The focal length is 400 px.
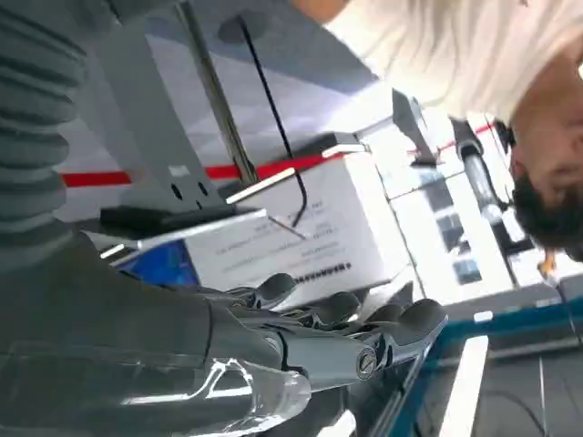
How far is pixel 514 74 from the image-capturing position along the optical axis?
0.59 m

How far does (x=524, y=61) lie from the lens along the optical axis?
0.58m

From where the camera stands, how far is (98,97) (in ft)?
3.71

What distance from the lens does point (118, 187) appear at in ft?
3.55

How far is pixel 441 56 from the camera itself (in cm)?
59.3

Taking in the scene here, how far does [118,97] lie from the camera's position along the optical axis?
1096mm

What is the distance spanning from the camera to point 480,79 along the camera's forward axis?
0.61 meters
